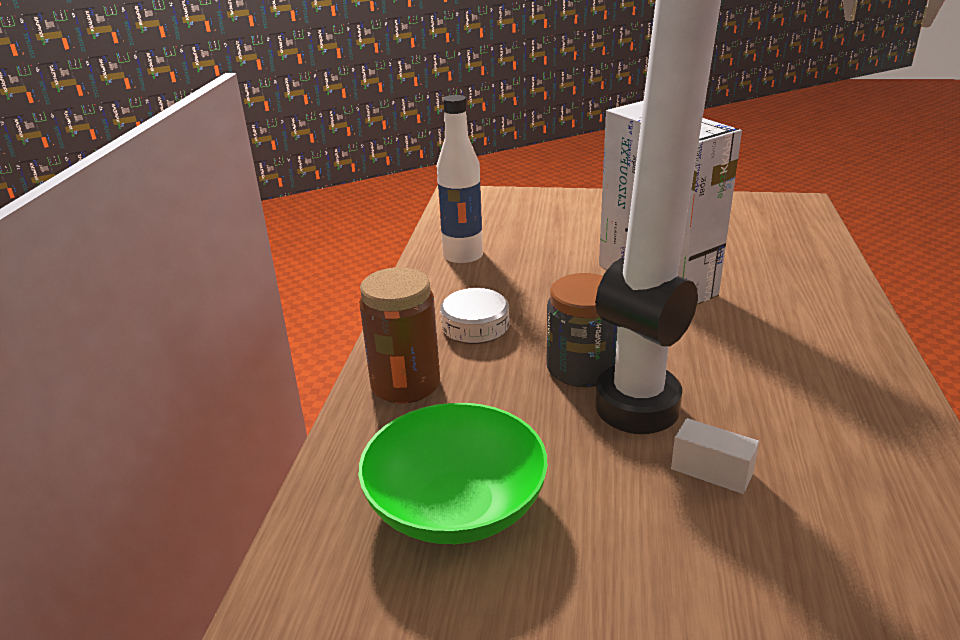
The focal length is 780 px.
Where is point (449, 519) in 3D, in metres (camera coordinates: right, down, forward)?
(-0.027, 0.179, 0.700)

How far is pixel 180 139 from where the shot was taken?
1.191 metres

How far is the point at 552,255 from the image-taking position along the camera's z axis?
114.6 centimetres

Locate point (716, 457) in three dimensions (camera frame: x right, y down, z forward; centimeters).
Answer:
(21.6, 12.6, 71.5)

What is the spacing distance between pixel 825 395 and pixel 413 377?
17.41 inches

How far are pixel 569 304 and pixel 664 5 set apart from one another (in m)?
0.309

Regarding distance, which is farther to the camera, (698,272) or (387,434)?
(698,272)

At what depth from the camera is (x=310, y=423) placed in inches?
85.05

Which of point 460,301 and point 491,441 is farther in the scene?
point 460,301

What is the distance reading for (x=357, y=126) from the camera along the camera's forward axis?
3.595 metres

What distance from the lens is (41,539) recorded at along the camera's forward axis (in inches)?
36.53

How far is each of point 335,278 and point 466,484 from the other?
87.79 inches

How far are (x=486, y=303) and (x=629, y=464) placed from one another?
0.966 feet

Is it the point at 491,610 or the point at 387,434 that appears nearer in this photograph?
the point at 491,610

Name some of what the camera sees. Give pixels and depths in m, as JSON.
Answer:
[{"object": "jar", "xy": [578, 332], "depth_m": 0.825}, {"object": "box", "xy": [714, 455], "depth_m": 0.715}]

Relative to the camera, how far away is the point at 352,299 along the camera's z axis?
2.745 m

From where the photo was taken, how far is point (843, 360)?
89.3 centimetres

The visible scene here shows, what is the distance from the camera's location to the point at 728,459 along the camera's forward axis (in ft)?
2.325
